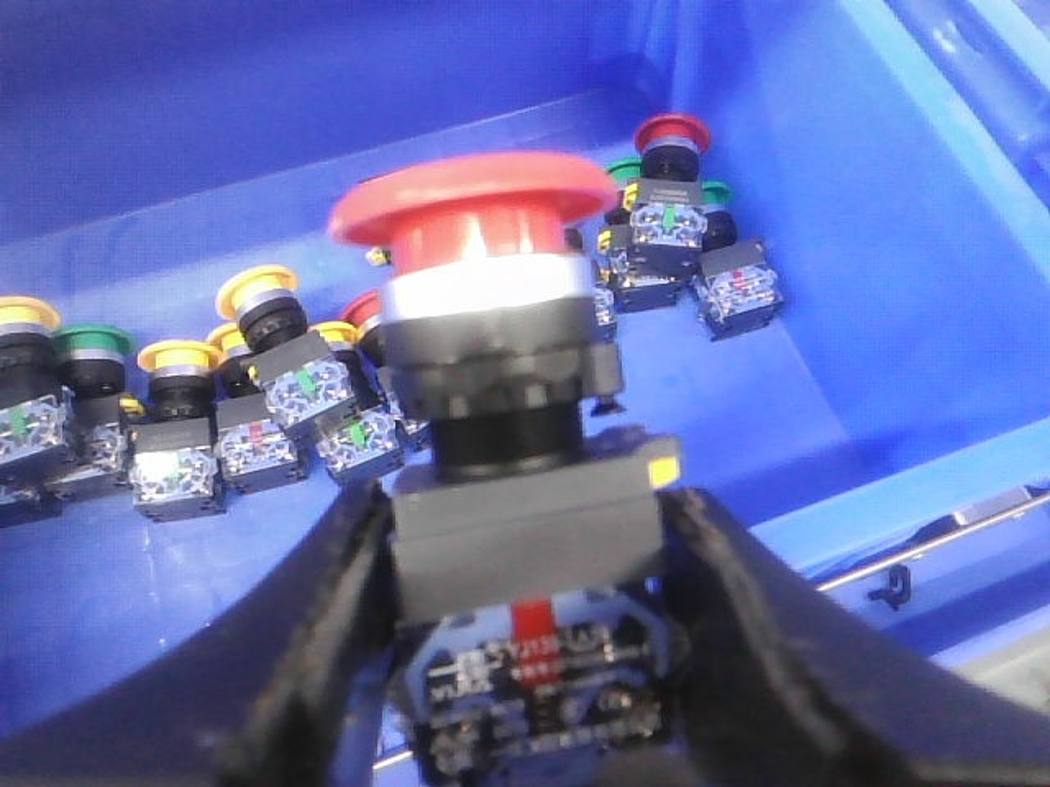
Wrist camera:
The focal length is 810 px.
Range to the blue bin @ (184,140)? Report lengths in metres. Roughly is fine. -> Maybe 0.42 m.
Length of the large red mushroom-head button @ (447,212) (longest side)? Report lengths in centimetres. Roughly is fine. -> Approximately 4 cm.
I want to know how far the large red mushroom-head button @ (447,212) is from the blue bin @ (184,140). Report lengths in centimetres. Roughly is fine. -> Around 37 cm.
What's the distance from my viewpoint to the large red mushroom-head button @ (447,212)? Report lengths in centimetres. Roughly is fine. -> I'd estimate 11 cm.
